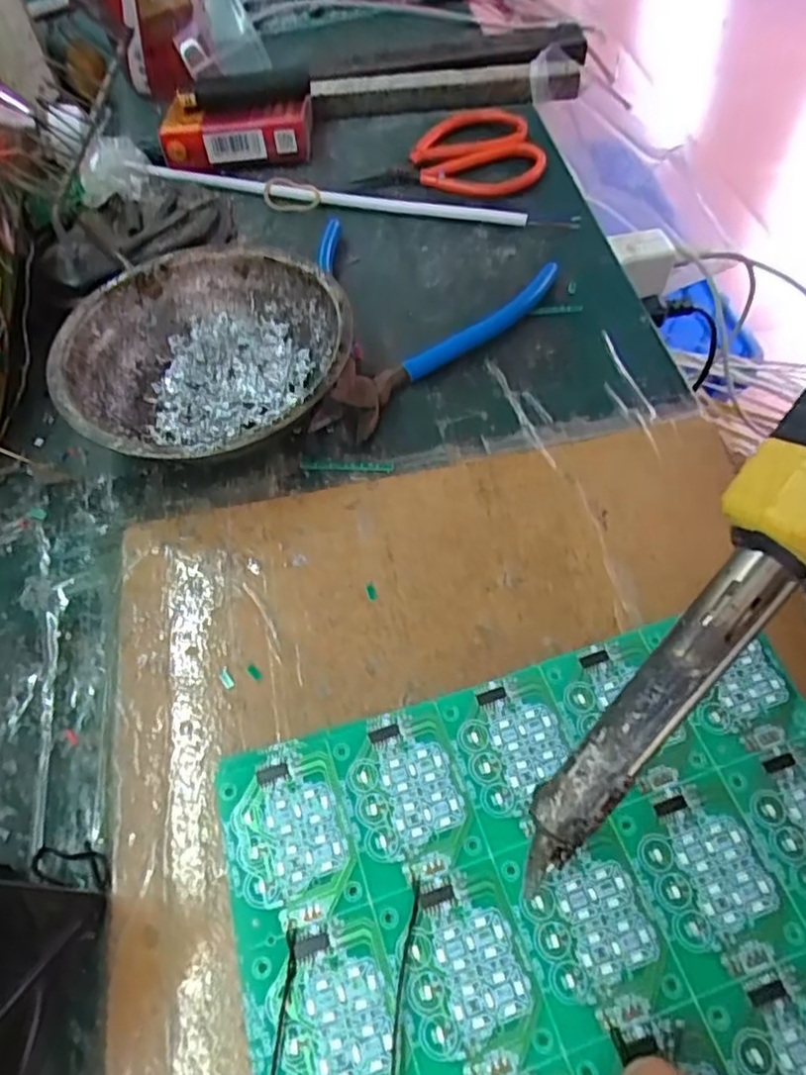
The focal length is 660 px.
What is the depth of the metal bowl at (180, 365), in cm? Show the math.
Endpoints: (48, 354), (351, 352)
Actual size: about 13.8 cm
Apparent size = sqrt((351 - 48)^2 + (354 - 352)^2) = 303 px
Distance from the camera = focal length * actual size / apparent size = 660 * 13.8 / 303 = 30.1 cm
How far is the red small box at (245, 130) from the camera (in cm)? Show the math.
Endpoints: (159, 130), (312, 131)
Actual size: about 9.4 cm
Apparent size = sqrt((312 - 159)^2 + (131 - 130)^2) = 153 px
Distance from the camera = focal length * actual size / apparent size = 660 * 9.4 / 153 = 40.5 cm
